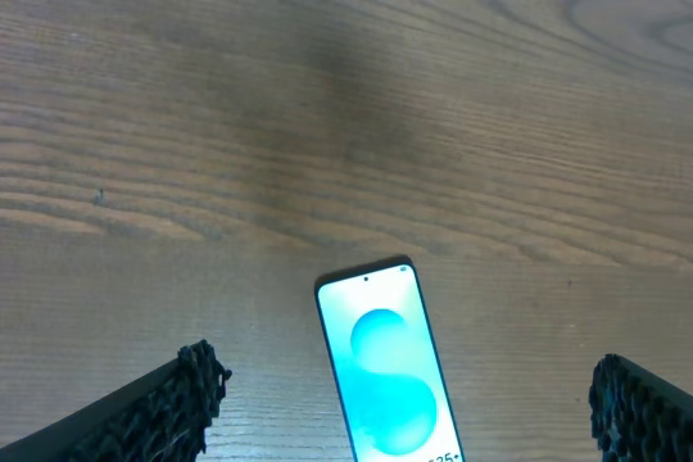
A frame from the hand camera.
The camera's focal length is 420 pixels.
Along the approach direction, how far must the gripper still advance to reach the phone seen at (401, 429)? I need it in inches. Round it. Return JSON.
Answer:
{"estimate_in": 5}
